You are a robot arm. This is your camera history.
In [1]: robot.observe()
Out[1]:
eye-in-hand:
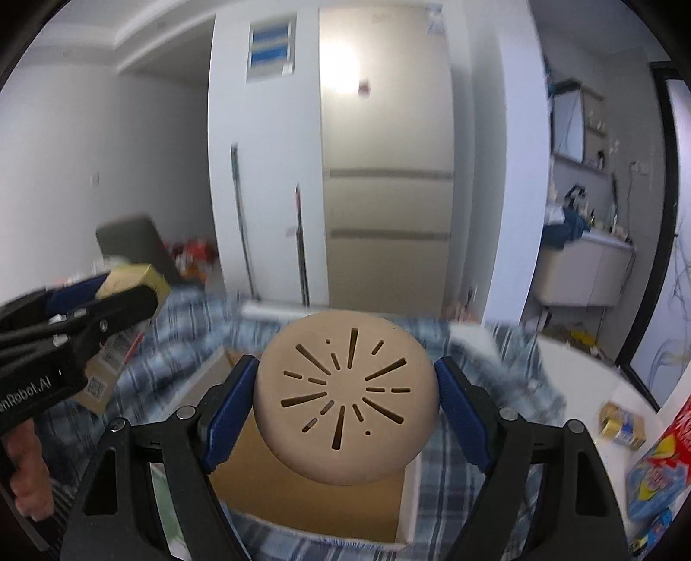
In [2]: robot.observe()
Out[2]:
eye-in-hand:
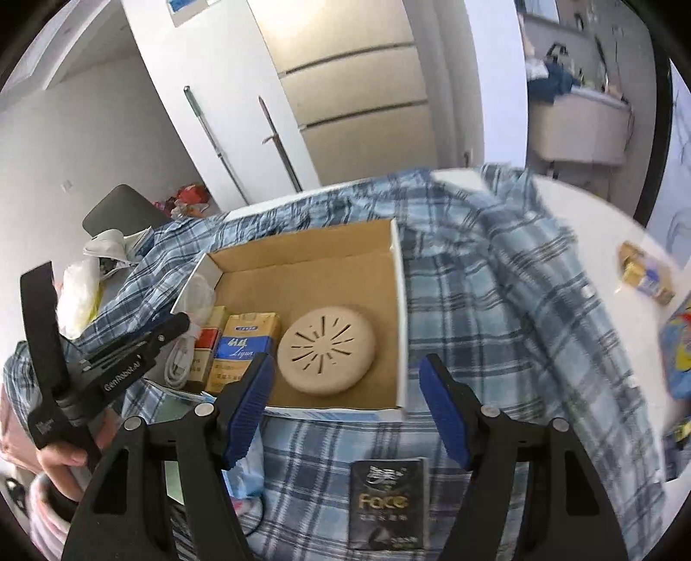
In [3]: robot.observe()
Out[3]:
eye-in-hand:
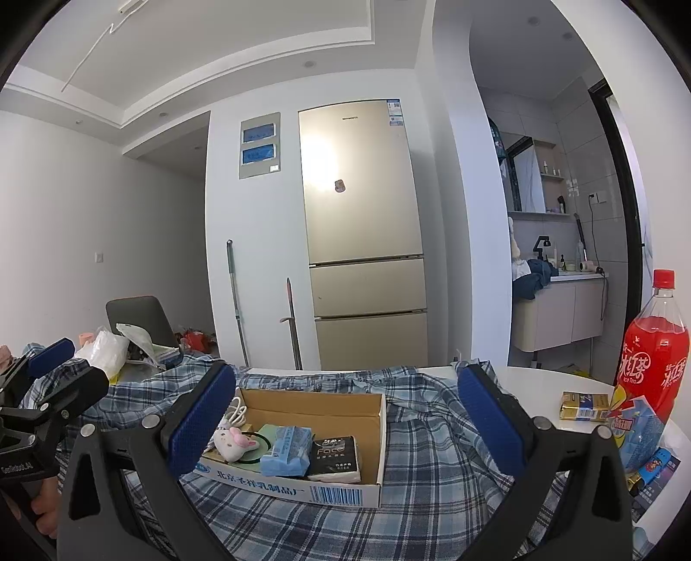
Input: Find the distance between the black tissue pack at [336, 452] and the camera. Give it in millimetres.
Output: 234 mm
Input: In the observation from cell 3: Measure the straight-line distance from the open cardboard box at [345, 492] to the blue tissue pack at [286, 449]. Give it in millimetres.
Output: 72 mm
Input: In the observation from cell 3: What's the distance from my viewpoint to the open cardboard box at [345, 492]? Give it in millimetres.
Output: 191 mm
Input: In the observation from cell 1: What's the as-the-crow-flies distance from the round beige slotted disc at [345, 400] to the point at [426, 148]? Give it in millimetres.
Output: 1027 mm
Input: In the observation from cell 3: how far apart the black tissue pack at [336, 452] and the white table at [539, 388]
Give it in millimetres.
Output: 371 mm
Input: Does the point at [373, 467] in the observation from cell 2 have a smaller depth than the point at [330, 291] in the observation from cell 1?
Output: yep
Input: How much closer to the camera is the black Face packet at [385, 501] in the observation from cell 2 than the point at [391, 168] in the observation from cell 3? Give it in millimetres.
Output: 1019 mm
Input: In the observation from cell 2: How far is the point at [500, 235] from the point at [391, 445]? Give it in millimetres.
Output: 193 mm
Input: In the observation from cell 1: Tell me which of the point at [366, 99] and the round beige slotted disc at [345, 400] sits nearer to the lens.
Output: the round beige slotted disc at [345, 400]
